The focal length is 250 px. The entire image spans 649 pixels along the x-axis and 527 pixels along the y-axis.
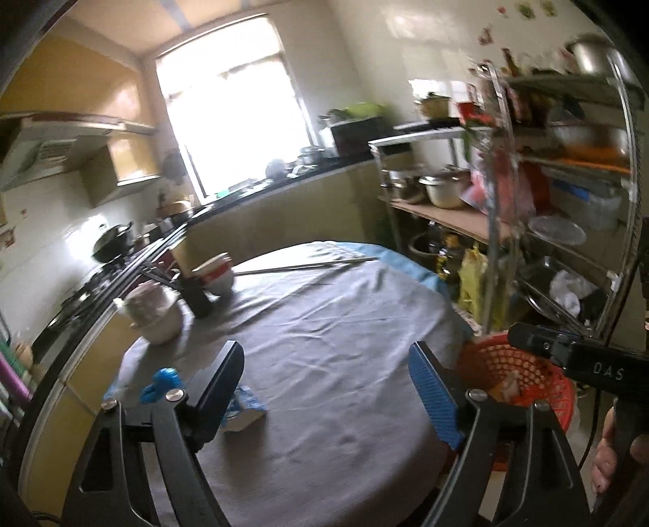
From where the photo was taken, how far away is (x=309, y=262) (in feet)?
2.39

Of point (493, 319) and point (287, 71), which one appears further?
point (287, 71)

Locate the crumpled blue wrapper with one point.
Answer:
[160,385]

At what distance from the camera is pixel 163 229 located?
163.4 centimetres

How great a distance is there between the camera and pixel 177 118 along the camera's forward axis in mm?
1637

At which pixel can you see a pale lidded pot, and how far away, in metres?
[152, 312], 0.534 metres

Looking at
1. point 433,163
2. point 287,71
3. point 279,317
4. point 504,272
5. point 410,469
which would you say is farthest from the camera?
point 287,71

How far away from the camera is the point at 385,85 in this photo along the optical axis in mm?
1464

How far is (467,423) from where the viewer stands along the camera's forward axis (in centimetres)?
6.2

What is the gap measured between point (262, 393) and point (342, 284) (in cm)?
30.8

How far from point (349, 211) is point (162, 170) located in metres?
1.71

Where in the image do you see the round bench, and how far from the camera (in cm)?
(325, 337), 44.0 cm

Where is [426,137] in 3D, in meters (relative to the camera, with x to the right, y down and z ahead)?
(0.317, -0.433, 0.631)

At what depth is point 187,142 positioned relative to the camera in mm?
1779

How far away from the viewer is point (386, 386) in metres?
0.31

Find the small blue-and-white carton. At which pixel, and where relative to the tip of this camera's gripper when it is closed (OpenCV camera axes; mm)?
(243, 410), offset (-111, 149, 169)

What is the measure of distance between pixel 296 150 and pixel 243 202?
33.33 inches

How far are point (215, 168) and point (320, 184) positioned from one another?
3.599ft

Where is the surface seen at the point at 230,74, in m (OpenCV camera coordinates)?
(-0.851, -1.846, 1.572)

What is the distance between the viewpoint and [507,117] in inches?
14.00

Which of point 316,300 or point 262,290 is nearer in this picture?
point 316,300
